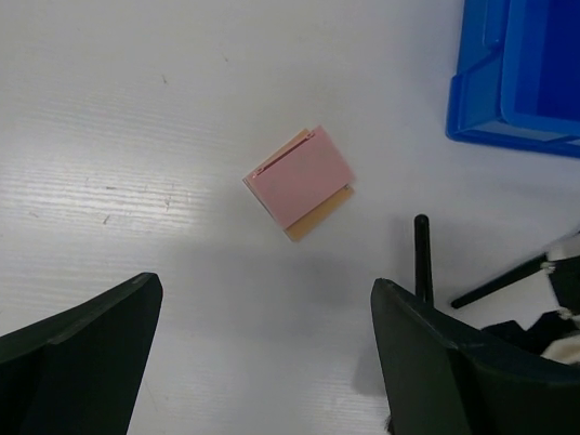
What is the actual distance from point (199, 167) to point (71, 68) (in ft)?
0.400

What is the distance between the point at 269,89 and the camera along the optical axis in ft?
1.164

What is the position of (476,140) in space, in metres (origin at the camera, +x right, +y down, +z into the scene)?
(0.164, -0.068, 0.379)

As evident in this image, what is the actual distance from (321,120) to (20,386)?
32.4 centimetres

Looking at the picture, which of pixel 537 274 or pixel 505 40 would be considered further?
pixel 537 274

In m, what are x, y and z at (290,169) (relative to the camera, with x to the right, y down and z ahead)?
(0.000, -0.038, 0.337)

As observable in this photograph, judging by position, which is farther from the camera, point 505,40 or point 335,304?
point 335,304

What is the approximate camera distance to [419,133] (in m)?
0.379

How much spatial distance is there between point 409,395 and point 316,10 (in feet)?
1.098

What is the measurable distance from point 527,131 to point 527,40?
11.7 centimetres

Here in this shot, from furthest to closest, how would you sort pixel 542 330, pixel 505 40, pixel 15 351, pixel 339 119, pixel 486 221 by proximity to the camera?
pixel 486 221 > pixel 339 119 > pixel 505 40 > pixel 542 330 > pixel 15 351

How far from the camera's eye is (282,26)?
35.7 centimetres

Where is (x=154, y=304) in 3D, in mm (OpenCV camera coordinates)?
(-47, 30, 143)

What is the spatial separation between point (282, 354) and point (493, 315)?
0.658 ft

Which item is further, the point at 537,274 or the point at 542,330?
the point at 537,274

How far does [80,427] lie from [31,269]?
281mm

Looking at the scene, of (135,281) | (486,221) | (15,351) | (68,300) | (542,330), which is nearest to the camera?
(15,351)

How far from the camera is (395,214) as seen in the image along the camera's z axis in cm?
37.5

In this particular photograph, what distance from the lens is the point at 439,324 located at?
0.100 metres

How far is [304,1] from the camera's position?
36.0cm

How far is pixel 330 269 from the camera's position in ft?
1.197

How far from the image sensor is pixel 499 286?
0.388 metres

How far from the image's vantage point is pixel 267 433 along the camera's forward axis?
356mm
